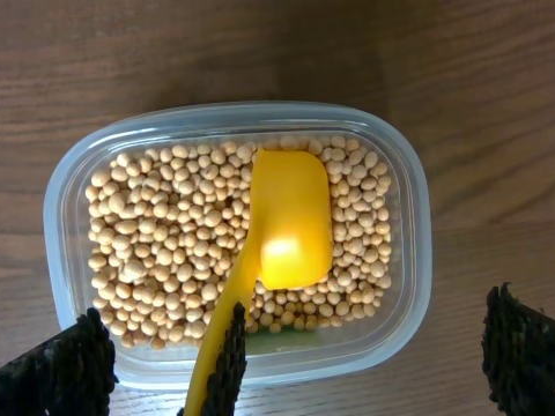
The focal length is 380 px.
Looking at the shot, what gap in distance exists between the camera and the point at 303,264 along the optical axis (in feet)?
0.51

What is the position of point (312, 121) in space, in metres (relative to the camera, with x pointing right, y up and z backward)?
(0.015, 0.036, -0.155)

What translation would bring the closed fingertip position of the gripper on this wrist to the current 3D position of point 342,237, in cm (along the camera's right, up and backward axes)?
(2.8, 2.1, -7.7)

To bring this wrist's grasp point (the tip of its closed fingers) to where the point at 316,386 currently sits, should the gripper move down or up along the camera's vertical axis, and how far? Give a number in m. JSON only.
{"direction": "down", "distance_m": 0.081}

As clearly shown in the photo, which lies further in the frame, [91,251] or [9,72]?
[9,72]

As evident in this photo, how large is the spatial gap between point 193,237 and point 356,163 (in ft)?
0.26

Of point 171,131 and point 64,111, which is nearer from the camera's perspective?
point 171,131

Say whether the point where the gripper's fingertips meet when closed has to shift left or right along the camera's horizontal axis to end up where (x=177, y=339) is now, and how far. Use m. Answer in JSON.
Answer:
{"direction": "left", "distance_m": 0.048}

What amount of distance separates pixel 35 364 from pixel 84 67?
189mm

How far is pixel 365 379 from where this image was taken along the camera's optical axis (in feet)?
0.79

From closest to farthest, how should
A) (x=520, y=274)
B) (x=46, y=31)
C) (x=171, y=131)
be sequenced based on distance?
(x=171, y=131) < (x=46, y=31) < (x=520, y=274)

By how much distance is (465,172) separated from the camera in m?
0.23

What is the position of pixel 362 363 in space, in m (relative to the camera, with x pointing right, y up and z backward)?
(0.038, -0.069, -0.165)

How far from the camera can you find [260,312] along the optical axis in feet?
0.59

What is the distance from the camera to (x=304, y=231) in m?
0.15

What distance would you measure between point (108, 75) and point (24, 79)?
0.152 ft

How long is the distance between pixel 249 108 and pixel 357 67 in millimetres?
98

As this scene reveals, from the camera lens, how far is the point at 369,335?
0.17m

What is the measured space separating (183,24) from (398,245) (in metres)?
0.17

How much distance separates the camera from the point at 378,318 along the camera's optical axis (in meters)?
0.17

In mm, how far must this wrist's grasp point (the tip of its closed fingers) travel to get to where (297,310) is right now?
86

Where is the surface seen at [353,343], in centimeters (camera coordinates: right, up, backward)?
(3.5, -6.2, -17.0)

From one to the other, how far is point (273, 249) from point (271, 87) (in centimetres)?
11.0

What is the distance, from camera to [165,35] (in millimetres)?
214

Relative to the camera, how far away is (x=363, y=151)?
0.535 feet

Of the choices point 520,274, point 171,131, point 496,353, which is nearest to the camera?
point 496,353
